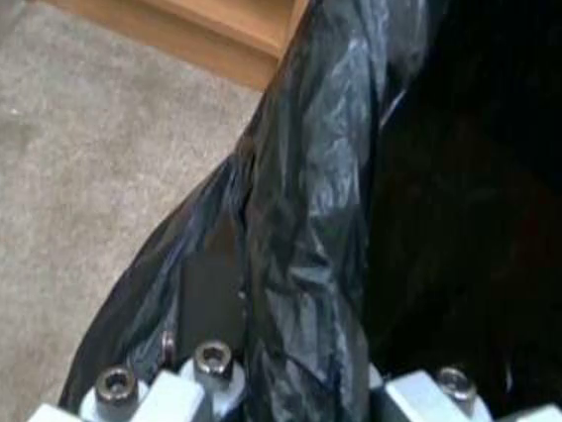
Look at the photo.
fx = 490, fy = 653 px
(1) is the spot at (195,120) nearer to camera compared to the spot at (221,308)
Solution: no
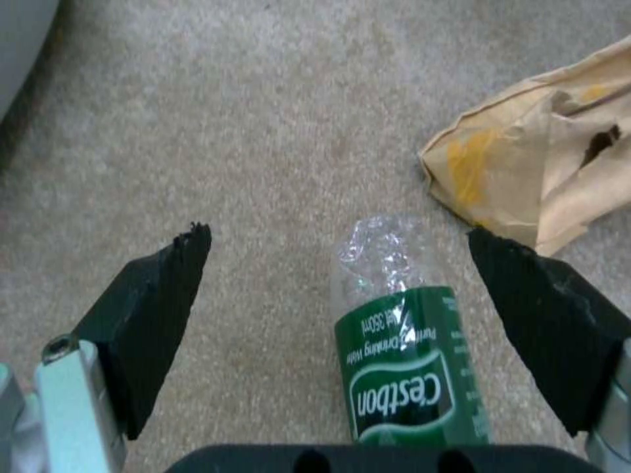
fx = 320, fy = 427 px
(2) is the spot at (428,67) nearer to camera compared to the spot at (472,179)
Solution: no
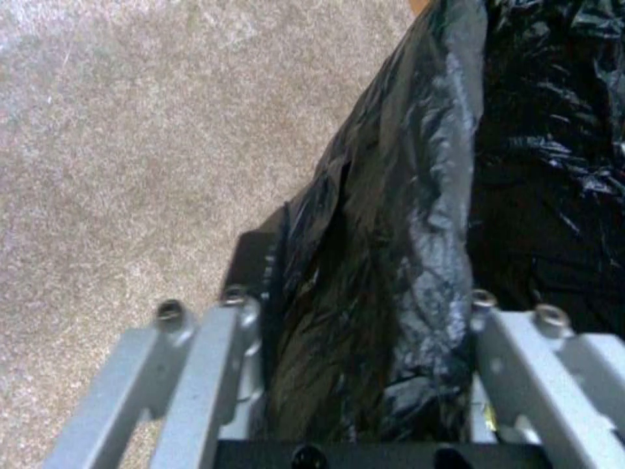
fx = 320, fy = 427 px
(3) is the spot at (163,36) nearer to camera compared to the spot at (95,311)
Solution: no
